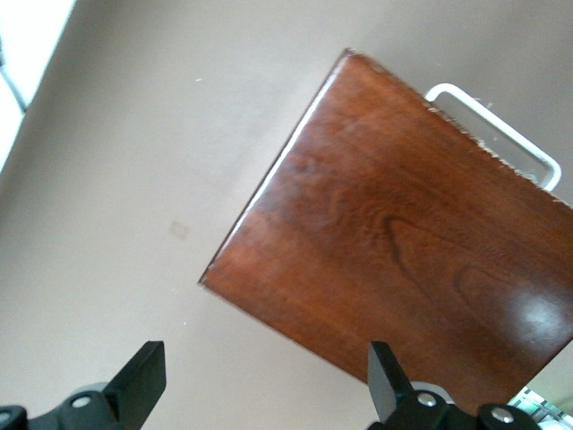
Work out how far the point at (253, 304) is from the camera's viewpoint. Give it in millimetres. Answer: 347 mm.
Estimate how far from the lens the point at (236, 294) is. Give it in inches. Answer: 13.6 in.
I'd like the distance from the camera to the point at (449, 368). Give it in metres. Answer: 0.354 m.
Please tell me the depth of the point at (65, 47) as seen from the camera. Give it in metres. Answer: 0.487 m.
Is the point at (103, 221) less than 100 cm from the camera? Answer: Yep.
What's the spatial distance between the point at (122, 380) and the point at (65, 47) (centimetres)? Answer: 54.1 cm.
